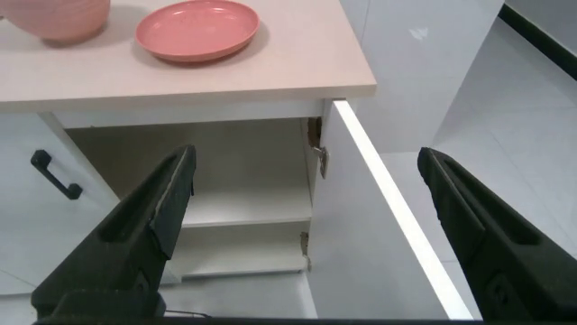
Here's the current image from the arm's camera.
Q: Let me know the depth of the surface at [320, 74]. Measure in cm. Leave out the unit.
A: 37.7
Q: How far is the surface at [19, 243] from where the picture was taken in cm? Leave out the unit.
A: 62.2
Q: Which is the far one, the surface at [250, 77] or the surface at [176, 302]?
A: surface at [176, 302]
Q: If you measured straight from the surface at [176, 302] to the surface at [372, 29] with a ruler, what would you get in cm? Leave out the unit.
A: 104.0
